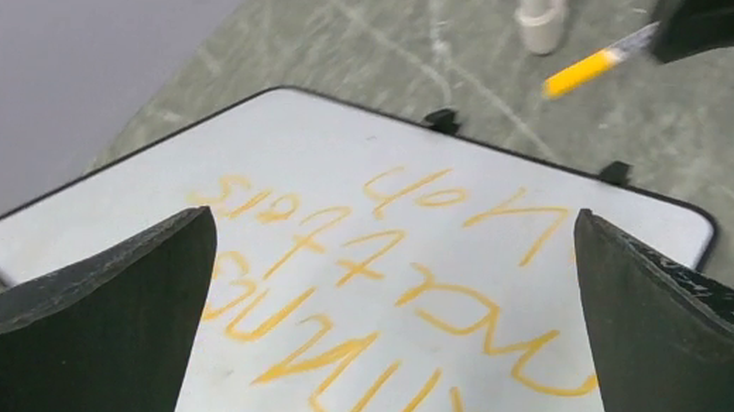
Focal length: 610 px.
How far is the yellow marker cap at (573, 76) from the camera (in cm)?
33.4
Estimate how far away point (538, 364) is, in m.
0.29
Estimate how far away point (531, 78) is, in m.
0.54
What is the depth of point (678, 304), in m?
0.09
